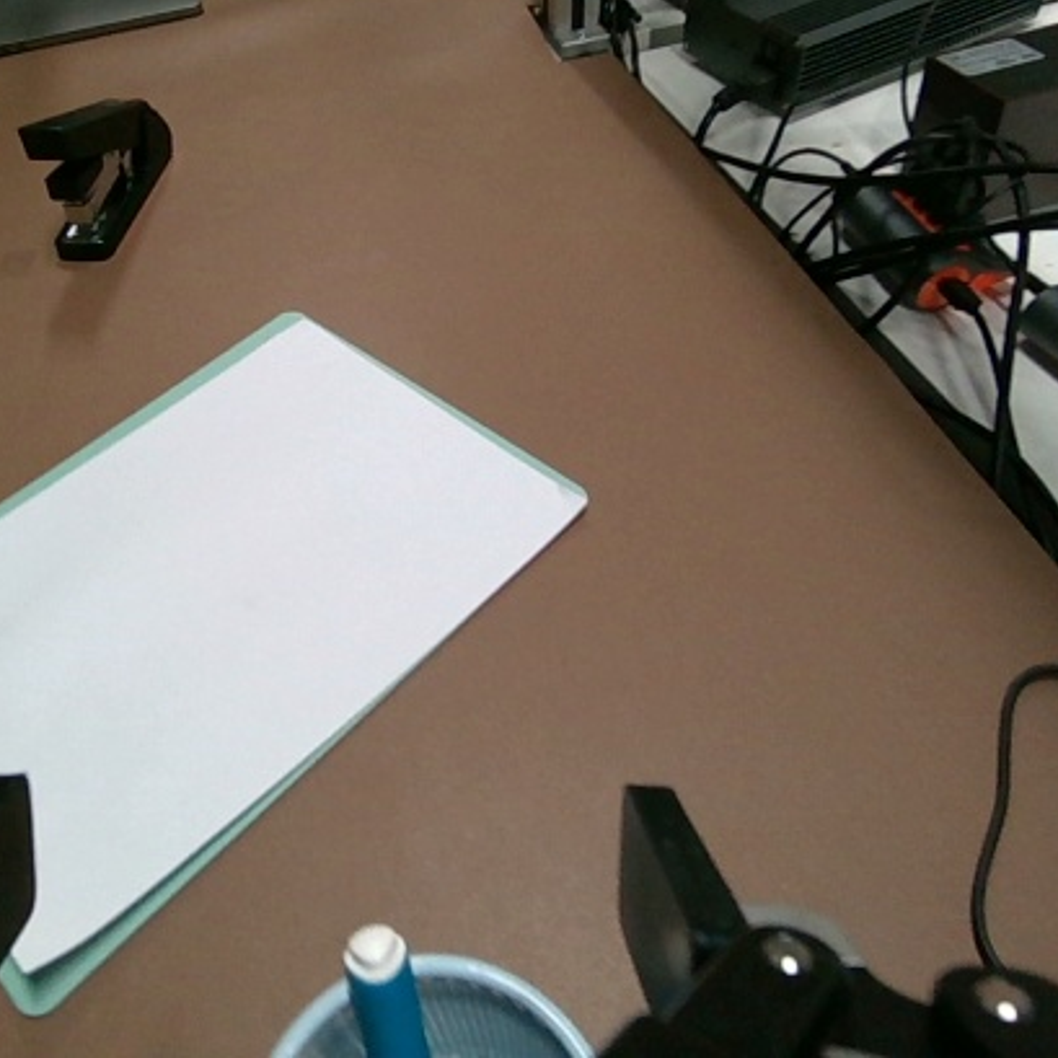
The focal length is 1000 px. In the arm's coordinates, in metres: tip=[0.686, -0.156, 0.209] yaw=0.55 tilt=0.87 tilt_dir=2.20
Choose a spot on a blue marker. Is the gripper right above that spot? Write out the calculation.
Blue marker: pixel (378, 1007)
Where the gripper would land: (390, 949)
Error right in the image ≈ -0.004 m
Error up in the image ≈ -0.010 m
Image right, in the arm's axes = (cos(yaw), sin(yaw)) = (cos(0.55), sin(0.55)) = (0.853, 0.523)
Image up, in the arm's axes = (-sin(yaw), cos(yaw)) = (-0.523, 0.853)
Move = error right × image right + error up × image up = -0.004 × (0.853, 0.523) + (-0.010) × (-0.523, 0.853) = (0.002, -0.011) m
New position = tip + move = (0.686, -0.156) + (0.002, -0.011) = (0.688, -0.167) m
Distance to move = √(0.002² + (-0.011)²) = 0.011 m
Lined up (within 0.02 m)? 0.011 < 0.02, so yes
